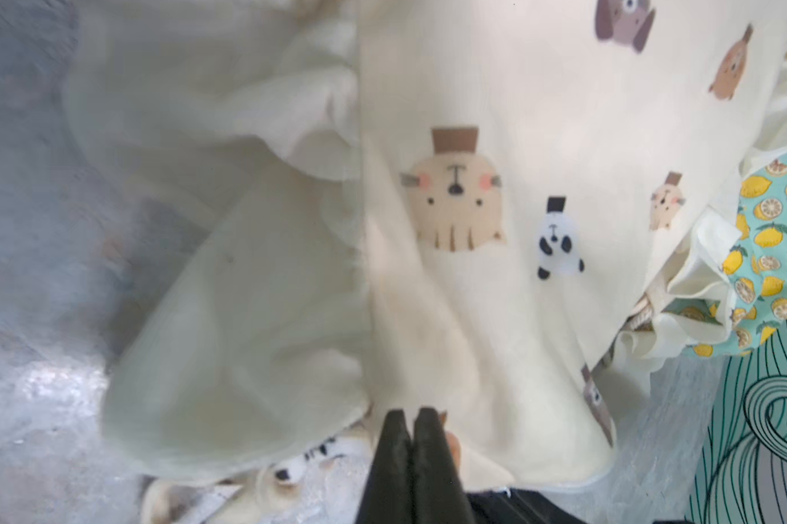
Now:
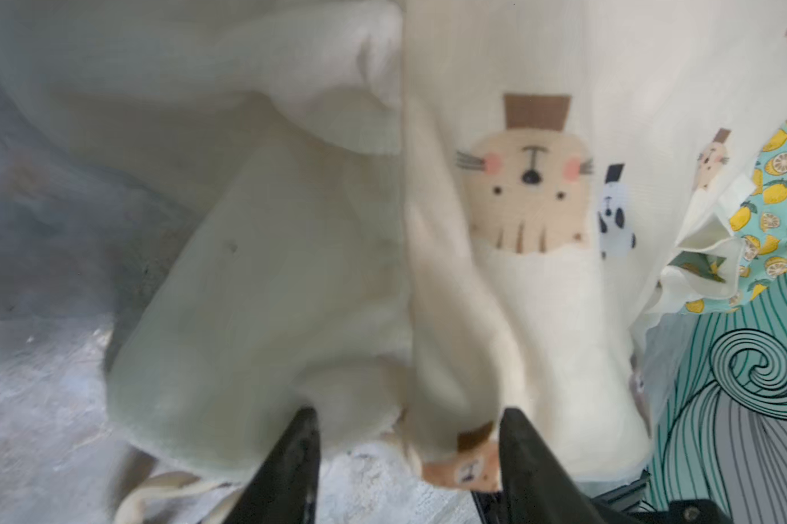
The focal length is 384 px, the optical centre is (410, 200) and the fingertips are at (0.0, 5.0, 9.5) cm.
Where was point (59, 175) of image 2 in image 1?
[135, 246]
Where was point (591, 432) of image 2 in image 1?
[545, 426]
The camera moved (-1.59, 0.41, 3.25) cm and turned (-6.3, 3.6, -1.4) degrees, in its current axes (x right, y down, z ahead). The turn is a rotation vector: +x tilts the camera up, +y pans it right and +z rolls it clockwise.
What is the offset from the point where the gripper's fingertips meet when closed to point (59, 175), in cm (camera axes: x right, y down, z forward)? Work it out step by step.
Match in image 1: (135, 246)
Lens distortion: small
Corrected for the turn = (135, 246) rotated by (6.3, -3.6, 1.4) degrees = (98, 197)
Disparity in x = 98 - 59 = 39 px
Pixels from centre = 98 - 410 = -312 px
Depth = (focal length · move right - pixels from centre · move ahead) / disparity = (384 · (-1.59) - (-312) · 3.25) / 39 = (-610.56 - (-1014)) / 39 = 403.44 / 39 = 10.3 cm
Right of the camera = (x - centre x) · depth / focal length = (59 - 410) · 10.3 / 384 = -9.4 cm
Down from the camera = (y - centre y) · depth / focal length = (175 - 200) · 10.3 / 384 = -0.7 cm
From the fingertips = (right, down, depth) - fingertips = (-9.4, -0.7, 10.3) - (0.0, 5.0, 9.5) = (-9.4, -5.7, 0.8) cm
Would closing now pinch that exact spot? no
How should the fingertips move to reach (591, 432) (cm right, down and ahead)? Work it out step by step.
Match in image 1: (545, 426)
Lens distortion: small
Corrected for the turn = (545, 426) rotated by (6.3, -3.6, 1.4) degrees = (507, 372)
Disparity in x = 507 - 591 = -84 px
Pixels from centre = 507 - 410 = 97 px
Depth = (focal length · move right - pixels from centre · move ahead) / disparity = (384 · (-1.59) - 97 · 3.25) / (-84) = (-610.56 - 315.25) / (-84) = -925.81 / (-84) = 11.0 cm
Right of the camera ≈ 5.2 cm
Down from the camera ≈ 6.2 cm
From the fingertips = (right, down, depth) - fingertips = (5.2, 6.2, 11.0) - (0.0, 5.0, 9.5) = (5.2, 1.2, 1.5) cm
Would closing now pinch that exact spot? no
